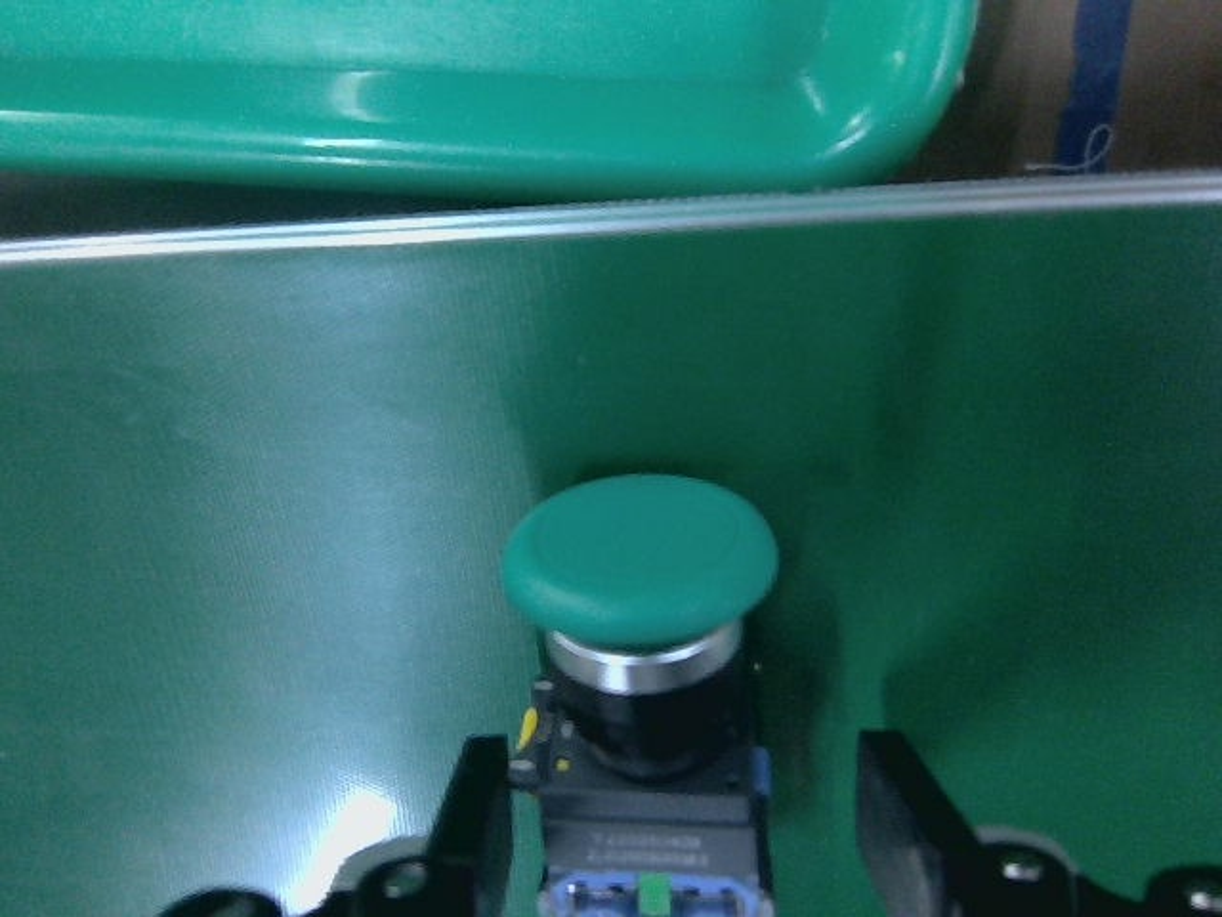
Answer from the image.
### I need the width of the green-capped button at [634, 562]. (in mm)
About 37 mm.

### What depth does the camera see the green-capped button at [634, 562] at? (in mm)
About 118 mm.

